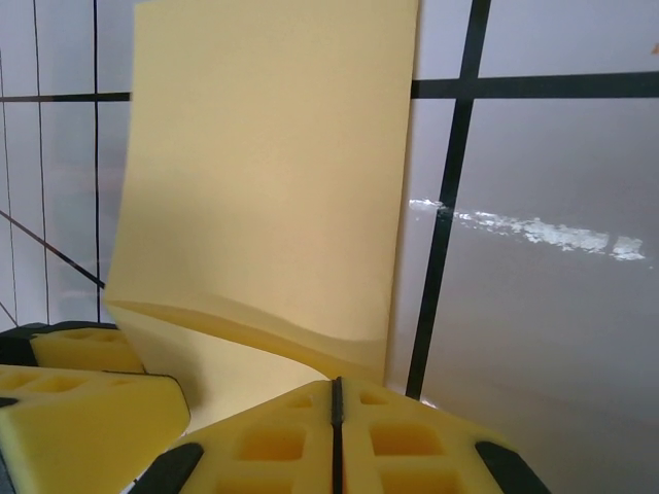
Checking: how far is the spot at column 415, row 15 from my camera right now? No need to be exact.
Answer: approximately 9 centimetres
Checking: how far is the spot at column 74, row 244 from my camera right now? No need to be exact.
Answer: approximately 25 centimetres
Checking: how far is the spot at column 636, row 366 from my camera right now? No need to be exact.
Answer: approximately 7 centimetres
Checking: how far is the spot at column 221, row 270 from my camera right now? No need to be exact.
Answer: approximately 13 centimetres
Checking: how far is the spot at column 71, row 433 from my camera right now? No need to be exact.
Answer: approximately 9 centimetres
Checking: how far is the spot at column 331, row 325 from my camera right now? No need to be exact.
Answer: approximately 11 centimetres
